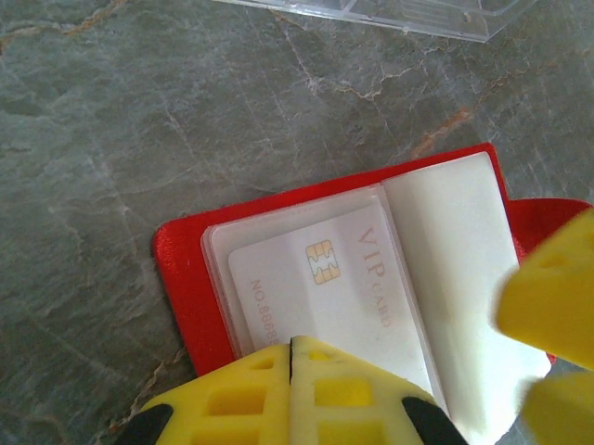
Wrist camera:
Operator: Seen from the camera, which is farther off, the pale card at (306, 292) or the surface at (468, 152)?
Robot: the surface at (468, 152)
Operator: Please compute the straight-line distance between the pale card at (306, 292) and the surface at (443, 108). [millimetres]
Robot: 110 millimetres
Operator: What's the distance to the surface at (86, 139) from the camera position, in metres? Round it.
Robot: 0.09 metres
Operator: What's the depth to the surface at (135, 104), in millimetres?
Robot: 93 millimetres
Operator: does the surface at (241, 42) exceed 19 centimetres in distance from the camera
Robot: no
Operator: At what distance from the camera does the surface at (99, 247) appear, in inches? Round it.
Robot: 3 inches
